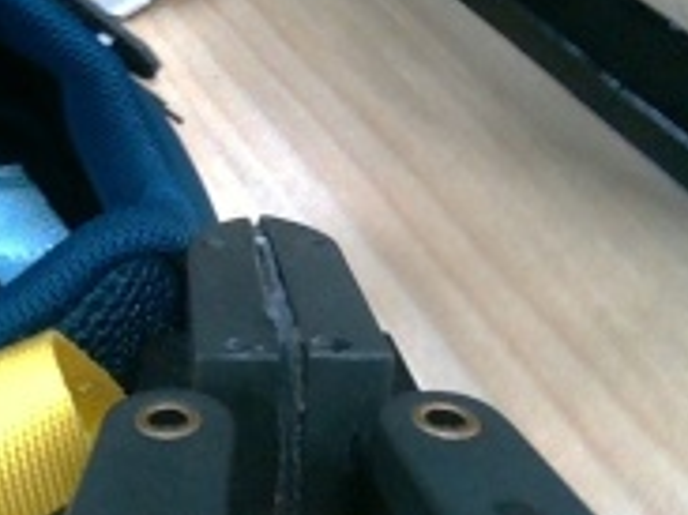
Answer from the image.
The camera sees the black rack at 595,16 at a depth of 0.233 m.
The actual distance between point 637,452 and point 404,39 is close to 0.132 m.
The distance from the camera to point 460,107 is 0.232 m.
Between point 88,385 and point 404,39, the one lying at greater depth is point 404,39.
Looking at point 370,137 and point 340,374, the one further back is point 370,137.
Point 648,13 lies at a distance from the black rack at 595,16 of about 0.013 m.
